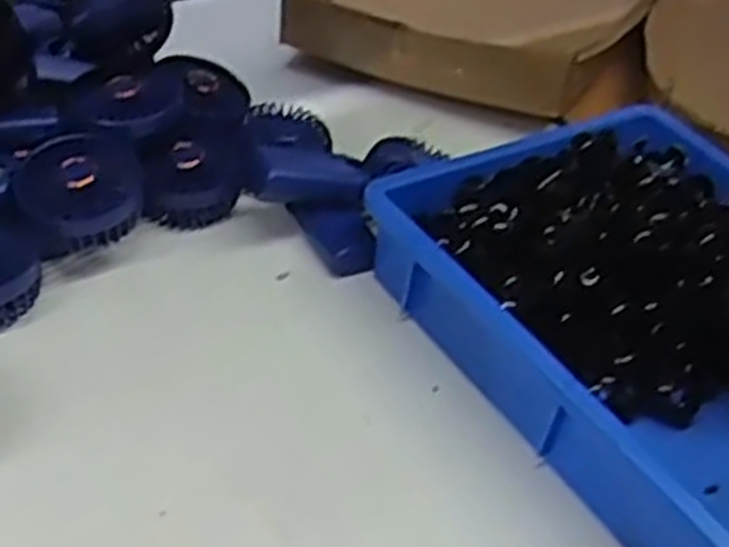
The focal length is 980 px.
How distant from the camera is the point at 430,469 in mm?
617

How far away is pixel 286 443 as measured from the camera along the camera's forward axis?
0.62m

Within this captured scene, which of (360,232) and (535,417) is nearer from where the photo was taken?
(535,417)

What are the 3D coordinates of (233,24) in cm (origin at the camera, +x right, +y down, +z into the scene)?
(-13.4, -25.0, 100.3)

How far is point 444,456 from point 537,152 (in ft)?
0.86

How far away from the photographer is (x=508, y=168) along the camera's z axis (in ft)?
2.46

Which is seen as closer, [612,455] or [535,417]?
[612,455]

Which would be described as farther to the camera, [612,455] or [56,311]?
[56,311]

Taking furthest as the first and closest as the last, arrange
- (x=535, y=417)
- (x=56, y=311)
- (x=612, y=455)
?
(x=56, y=311) → (x=535, y=417) → (x=612, y=455)

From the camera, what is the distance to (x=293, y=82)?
1009 millimetres

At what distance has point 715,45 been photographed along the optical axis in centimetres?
128.4

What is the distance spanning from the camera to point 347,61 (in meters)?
0.97

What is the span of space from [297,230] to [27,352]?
0.801 ft

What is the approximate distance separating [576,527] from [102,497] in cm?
29.0

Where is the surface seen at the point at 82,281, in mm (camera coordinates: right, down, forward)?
(-212, 6, 717)

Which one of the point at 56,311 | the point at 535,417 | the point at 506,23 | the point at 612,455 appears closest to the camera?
the point at 612,455

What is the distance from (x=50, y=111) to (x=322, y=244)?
0.762 ft

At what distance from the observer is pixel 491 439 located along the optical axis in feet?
2.13

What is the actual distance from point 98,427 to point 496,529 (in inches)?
10.17

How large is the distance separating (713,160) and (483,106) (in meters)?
0.22

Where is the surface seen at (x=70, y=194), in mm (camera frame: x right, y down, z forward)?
(-209, -55, 682)

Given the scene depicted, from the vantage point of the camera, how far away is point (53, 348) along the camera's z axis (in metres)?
0.66

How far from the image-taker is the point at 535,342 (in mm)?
606
